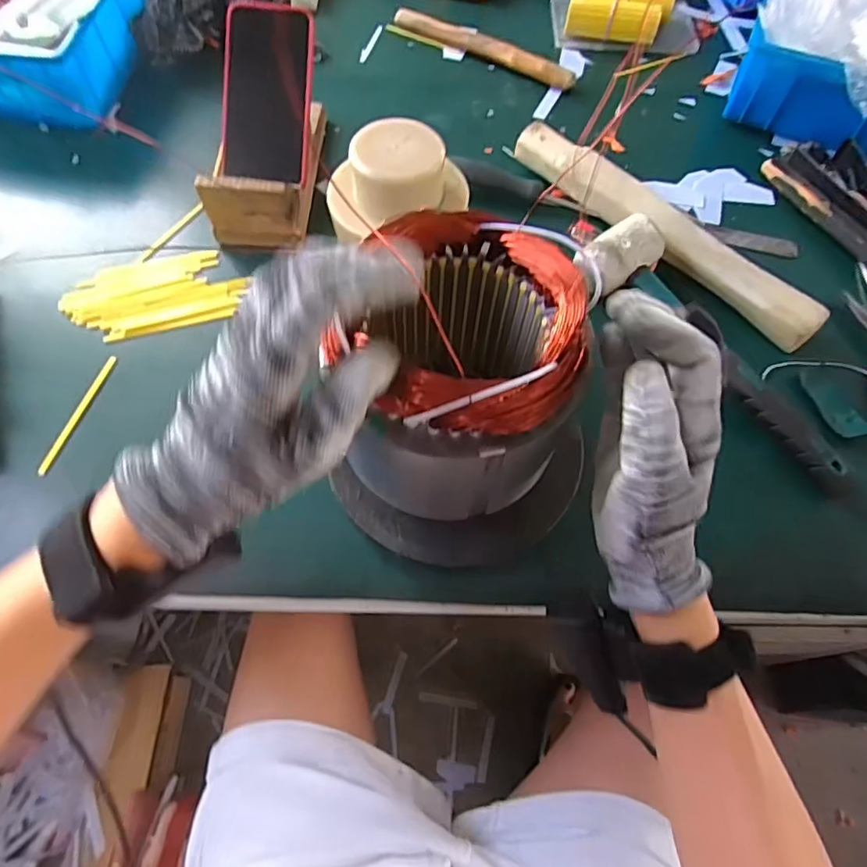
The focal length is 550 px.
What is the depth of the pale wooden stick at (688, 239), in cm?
52.8
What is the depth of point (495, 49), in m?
0.67
